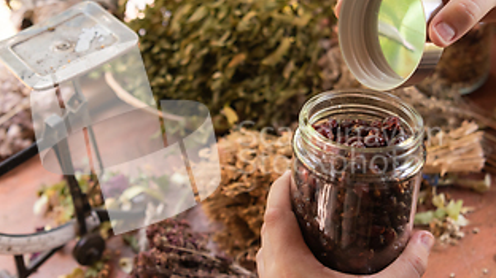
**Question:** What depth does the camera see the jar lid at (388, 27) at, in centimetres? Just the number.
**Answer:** 53.3

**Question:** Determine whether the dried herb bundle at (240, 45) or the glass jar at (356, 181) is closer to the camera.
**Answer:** glass jar

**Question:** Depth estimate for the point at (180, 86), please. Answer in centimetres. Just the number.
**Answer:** 73.7

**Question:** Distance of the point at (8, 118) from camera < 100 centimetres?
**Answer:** yes

